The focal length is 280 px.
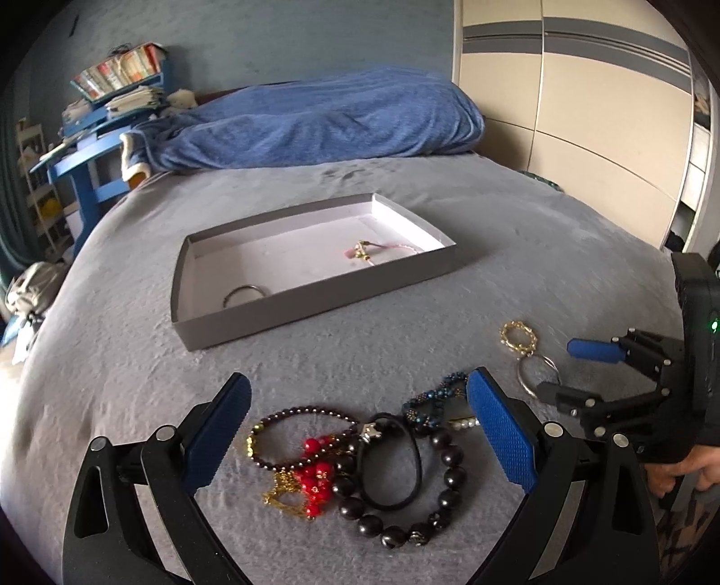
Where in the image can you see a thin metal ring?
[245,294]

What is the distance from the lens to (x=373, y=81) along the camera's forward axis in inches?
36.78

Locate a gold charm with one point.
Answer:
[363, 254]

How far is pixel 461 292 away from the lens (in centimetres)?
28.1

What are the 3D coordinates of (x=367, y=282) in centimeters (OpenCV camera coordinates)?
(0.6, -1.4, 25.5)

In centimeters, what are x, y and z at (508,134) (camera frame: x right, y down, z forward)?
(90.0, -99.0, 129.9)

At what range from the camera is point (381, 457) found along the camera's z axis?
5.97 inches

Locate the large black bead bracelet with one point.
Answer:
(404,495)

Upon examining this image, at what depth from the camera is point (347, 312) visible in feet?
0.839

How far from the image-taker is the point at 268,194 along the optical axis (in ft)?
1.721

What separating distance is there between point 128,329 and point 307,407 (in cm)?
22.6

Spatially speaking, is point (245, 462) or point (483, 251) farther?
point (483, 251)

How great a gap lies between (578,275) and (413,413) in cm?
34.4

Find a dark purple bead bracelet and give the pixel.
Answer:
[297,427]

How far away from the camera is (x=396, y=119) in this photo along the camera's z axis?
2.795 feet

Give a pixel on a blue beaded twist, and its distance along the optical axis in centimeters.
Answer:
(431, 396), 18.0 centimeters

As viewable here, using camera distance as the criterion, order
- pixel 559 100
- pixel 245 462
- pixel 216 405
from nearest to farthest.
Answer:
1. pixel 216 405
2. pixel 245 462
3. pixel 559 100

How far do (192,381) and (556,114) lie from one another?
1.690 m

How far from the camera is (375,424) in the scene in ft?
0.514

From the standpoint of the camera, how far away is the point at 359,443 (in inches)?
5.92

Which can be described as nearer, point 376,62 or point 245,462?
point 245,462

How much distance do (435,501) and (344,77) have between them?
1442 mm
